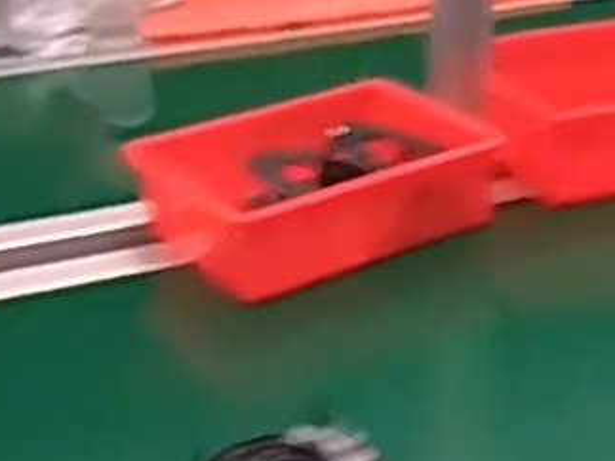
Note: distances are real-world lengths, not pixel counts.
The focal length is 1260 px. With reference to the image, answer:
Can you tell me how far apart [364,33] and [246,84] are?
149 millimetres

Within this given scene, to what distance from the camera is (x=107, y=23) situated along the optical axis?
146.6cm

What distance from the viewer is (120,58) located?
1.478 m

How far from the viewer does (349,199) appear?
0.916m

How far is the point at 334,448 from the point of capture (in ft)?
2.304

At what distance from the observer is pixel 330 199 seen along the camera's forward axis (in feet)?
2.992

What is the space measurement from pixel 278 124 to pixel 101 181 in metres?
0.479

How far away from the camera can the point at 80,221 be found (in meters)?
1.038

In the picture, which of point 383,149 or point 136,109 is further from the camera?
point 136,109

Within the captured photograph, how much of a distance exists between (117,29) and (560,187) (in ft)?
2.167

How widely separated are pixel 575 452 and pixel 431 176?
0.999ft

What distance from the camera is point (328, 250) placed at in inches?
36.28

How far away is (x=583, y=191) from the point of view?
1.003 metres

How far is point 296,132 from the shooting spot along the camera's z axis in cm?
106.0

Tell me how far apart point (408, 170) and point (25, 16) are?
0.648 m

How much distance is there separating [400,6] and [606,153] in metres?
0.546

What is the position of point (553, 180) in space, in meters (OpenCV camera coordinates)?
(0.196, -0.041, 1.000)

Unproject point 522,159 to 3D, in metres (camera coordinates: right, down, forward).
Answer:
(0.173, -0.058, 1.008)

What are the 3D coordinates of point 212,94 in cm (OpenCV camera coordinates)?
(-10.8, -15.7, 149.5)

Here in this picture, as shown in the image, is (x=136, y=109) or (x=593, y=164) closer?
(x=593, y=164)
